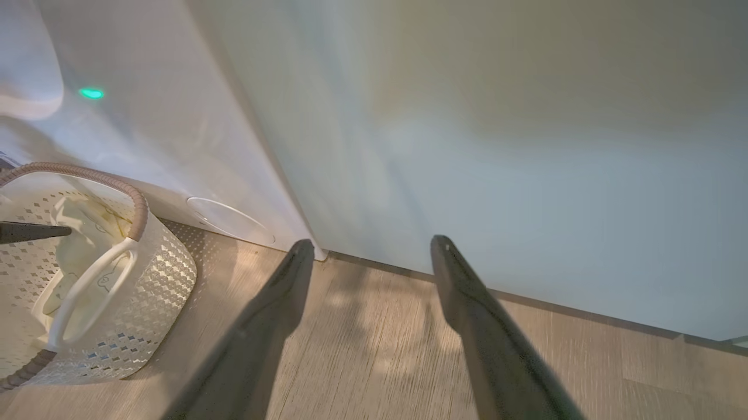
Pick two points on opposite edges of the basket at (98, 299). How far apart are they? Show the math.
Actual size ≈ 23.0 cm
Opposite edges: (98, 172), (98, 381)
Size in pixels = 381 − 172 = 209 px
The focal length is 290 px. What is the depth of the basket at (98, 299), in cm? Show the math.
Depth = focal length × actual size / size in pixels = 290 × 23.0 / 209 = 31.9 cm
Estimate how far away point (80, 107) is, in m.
0.211
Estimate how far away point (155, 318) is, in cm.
33.0
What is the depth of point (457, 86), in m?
0.118
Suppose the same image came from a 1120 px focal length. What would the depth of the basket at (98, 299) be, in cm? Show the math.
Depth = focal length × actual size / size in pixels = 1120 × 23.0 / 209 = 123.3 cm
